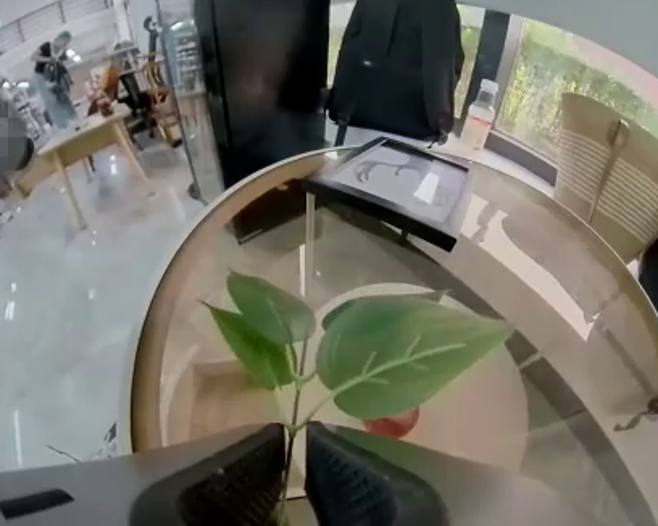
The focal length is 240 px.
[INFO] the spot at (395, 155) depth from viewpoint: 33 cm
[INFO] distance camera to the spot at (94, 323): 58 cm
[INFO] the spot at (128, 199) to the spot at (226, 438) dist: 160 cm
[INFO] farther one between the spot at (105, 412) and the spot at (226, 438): the spot at (105, 412)
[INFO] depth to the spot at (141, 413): 10 cm
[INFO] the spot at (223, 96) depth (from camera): 56 cm
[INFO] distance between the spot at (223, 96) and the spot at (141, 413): 72 cm
